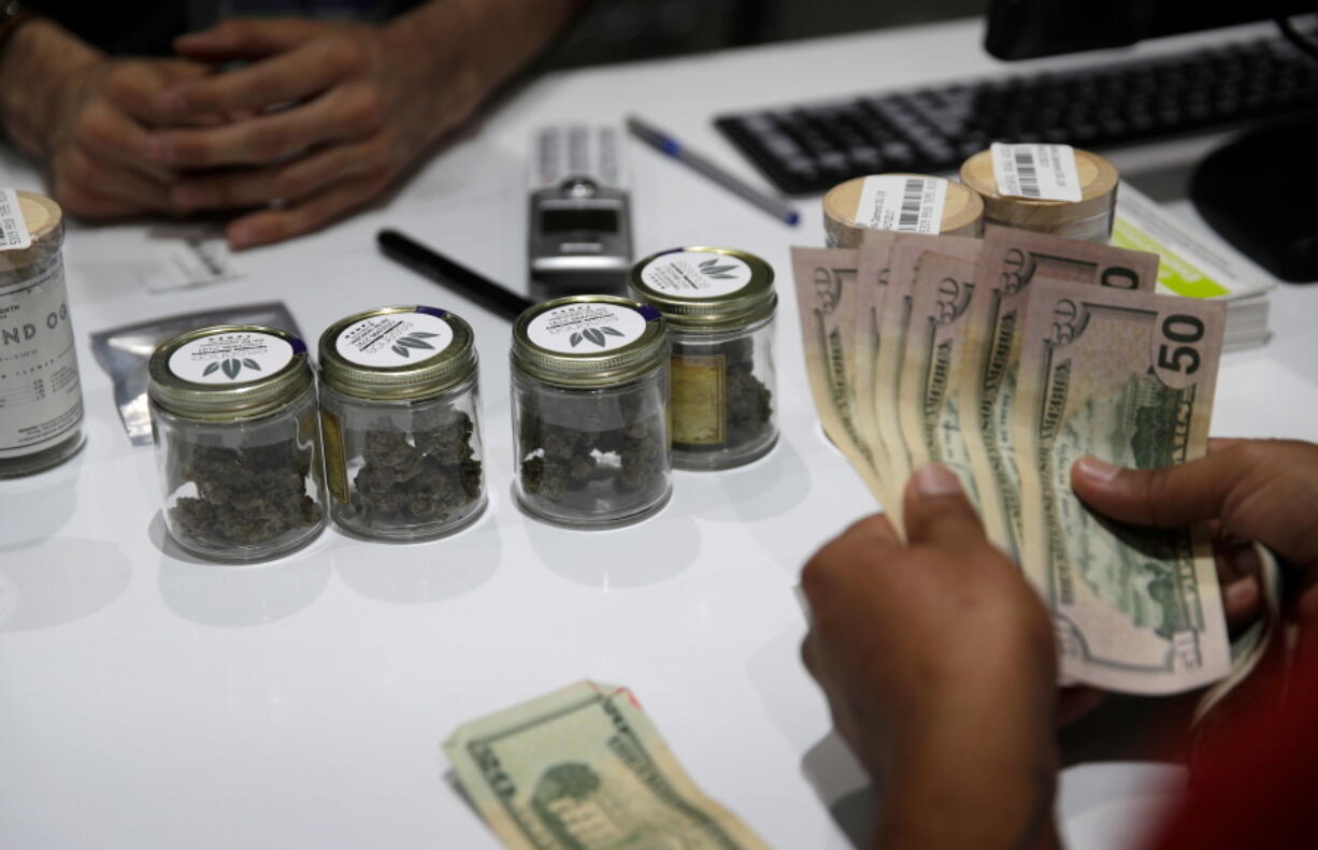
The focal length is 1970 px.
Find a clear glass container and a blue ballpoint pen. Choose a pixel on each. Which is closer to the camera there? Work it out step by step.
Clear glass container: pixel (238, 442), depth ≈ 71.1 cm
Blue ballpoint pen: pixel (711, 170), depth ≈ 103.0 cm
Depths: 71.1 < 103.0
Closer: clear glass container
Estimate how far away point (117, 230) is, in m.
0.999
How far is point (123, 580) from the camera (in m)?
0.731
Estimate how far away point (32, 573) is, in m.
0.734
